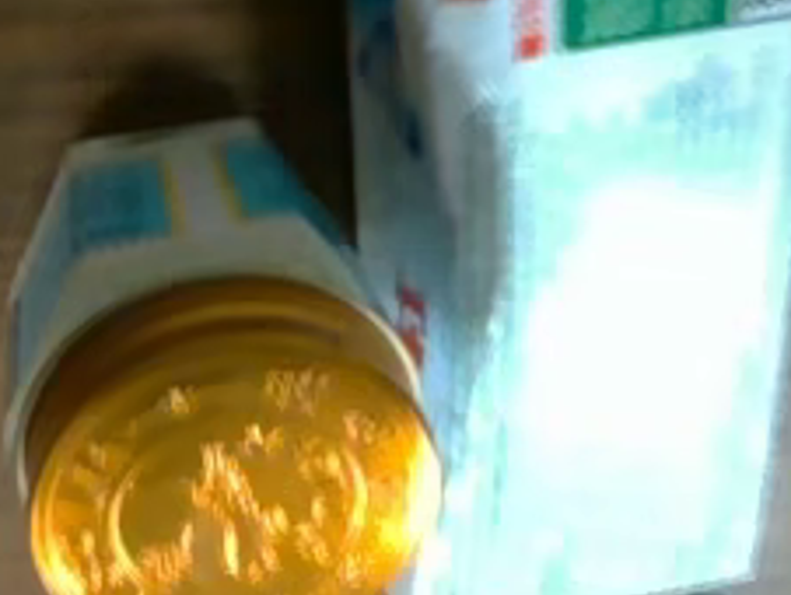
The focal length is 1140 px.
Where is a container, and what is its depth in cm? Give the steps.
Location: (225, 463)
Endpoints: (9, 436), (401, 345)
Size in the image = sqrt((401 - 9)**2 + (436 - 345)**2) = 402 px
True size ~ 3.6 cm
Distance = focal length * true size / size in the image = 1140 * 3.6 / 402 = 10.2 cm
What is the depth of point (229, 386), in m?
0.093
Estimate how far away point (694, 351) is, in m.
0.134
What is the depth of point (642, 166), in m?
0.119
